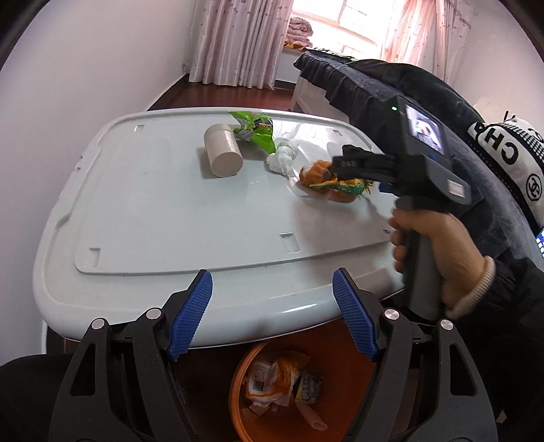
Estimate the distance from the camera to the orange bin at pixel (286,391). Use mm. A rough figure will do. Spell it out. It may not be in the frame, in which case answer missing.

three hundred twenty-four millimetres

Okay, the green snack wrapper at pixel (255,131) versus pixel (372,311): which one's closer to the camera? It may not be in the frame, in which case answer missing.

pixel (372,311)

Give the pixel coordinates of the knotted white tissue. It may not be in the frame, in which case answer missing.

(283,158)

